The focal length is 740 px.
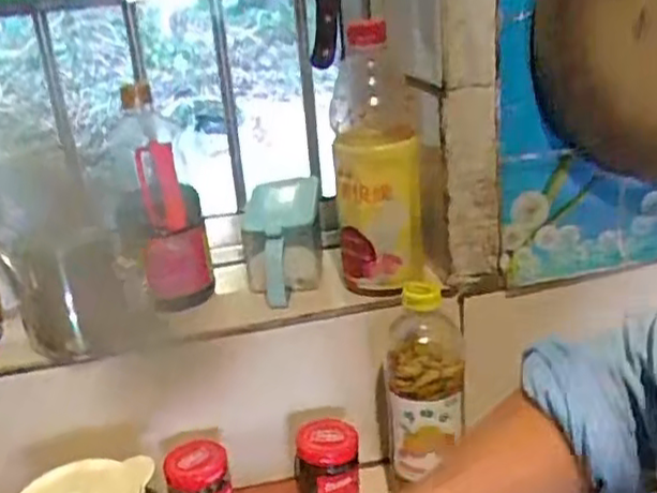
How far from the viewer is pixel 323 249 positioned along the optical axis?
0.874 m

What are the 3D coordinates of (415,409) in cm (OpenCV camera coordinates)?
(8.7, 16.4, 74.8)

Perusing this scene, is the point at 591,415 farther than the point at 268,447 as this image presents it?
No

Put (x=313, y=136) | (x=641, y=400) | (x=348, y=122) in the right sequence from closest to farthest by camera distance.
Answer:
1. (x=641, y=400)
2. (x=348, y=122)
3. (x=313, y=136)

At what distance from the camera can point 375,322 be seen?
84.5 cm

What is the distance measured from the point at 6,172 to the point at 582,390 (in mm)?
721

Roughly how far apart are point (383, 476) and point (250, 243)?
299 millimetres

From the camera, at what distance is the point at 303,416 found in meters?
0.866

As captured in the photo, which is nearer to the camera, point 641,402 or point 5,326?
point 641,402

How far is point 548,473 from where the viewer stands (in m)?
0.412

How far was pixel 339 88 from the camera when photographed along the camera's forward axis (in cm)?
72.5

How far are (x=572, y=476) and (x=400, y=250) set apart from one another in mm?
579

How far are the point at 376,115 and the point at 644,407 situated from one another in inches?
17.33

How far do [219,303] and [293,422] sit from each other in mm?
166

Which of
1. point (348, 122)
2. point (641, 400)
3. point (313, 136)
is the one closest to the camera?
point (641, 400)

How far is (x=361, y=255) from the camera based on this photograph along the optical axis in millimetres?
847

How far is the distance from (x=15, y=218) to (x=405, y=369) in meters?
0.499

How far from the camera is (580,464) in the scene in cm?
40.0

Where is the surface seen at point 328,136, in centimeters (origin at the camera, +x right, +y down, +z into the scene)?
(0.0, -12.4, 83.7)

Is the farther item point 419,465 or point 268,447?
point 268,447

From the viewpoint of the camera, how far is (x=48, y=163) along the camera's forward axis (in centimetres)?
85.9

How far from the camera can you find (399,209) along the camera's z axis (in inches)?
34.73

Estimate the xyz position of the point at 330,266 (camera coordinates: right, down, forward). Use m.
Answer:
(0.002, 0.023, 0.865)
